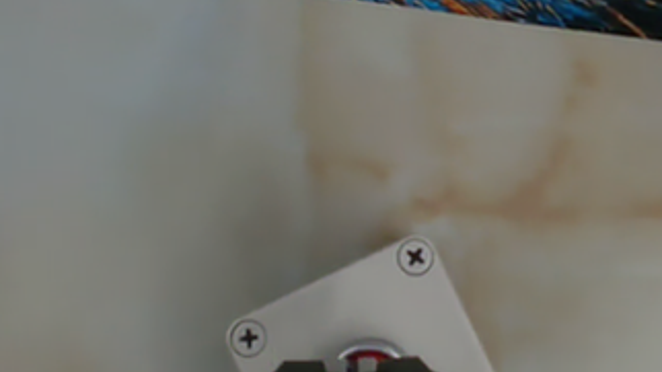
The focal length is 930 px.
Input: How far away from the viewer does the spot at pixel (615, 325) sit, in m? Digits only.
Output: 0.381
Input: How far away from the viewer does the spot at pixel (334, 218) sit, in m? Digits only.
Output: 0.390
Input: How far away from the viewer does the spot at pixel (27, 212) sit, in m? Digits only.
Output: 0.397
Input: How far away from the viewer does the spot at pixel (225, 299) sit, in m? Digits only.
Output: 0.391
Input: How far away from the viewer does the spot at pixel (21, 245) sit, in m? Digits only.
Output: 0.397
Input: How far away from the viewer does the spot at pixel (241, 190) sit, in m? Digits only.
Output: 0.393
